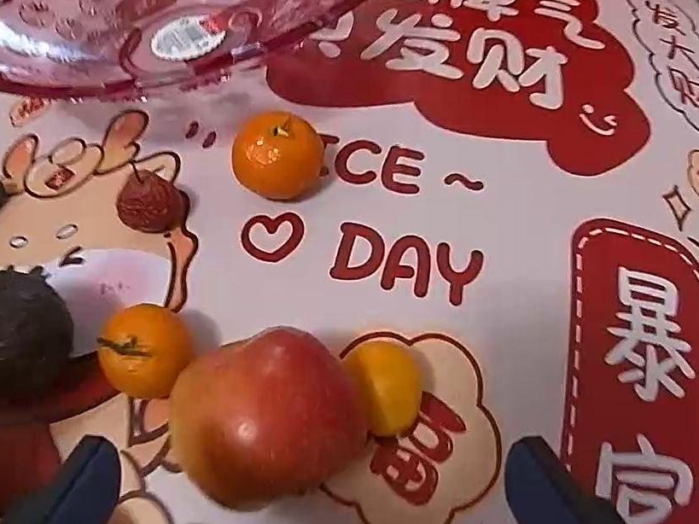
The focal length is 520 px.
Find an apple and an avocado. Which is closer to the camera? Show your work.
Apple: at (265, 415), depth ≈ 15.7 cm
Avocado: at (9, 329), depth ≈ 18.7 cm
Comparison: 15.7 < 18.7
Closer to the camera: apple
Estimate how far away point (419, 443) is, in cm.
20.5
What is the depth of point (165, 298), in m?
0.24
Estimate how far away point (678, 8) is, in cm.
36.5
